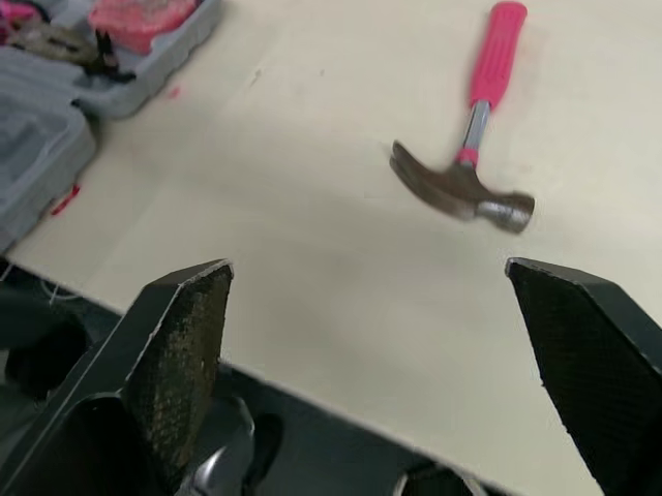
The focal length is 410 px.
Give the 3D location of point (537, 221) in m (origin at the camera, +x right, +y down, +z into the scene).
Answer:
(0.099, -0.012, 0.192)

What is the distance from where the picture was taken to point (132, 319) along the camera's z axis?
6.5 cm

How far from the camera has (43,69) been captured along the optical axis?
21.5 centimetres

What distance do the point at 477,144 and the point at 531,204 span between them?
4.4 centimetres

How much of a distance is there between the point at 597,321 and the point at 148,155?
0.213 meters

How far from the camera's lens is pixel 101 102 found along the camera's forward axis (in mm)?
209

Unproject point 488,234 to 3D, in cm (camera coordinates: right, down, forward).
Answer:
(7.6, -0.6, 19.2)

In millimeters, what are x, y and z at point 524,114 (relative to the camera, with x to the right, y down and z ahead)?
(110, -75, 227)

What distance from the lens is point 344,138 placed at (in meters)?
0.220

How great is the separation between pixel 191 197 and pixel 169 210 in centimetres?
1.2

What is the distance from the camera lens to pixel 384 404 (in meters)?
0.153

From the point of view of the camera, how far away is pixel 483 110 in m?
0.223

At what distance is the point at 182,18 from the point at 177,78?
3.4 centimetres

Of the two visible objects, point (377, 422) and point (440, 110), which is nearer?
point (377, 422)

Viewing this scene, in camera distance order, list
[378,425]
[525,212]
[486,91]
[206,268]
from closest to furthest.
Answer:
1. [206,268]
2. [378,425]
3. [525,212]
4. [486,91]

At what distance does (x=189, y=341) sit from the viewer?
2.88 inches

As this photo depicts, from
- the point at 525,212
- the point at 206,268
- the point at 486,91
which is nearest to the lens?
the point at 206,268

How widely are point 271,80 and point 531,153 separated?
0.502 feet

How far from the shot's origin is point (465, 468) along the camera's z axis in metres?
0.139

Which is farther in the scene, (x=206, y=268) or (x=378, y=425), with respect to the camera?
(x=378, y=425)

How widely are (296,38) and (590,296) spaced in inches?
9.76

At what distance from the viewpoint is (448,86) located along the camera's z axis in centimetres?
24.3

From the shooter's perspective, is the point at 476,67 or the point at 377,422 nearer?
the point at 377,422
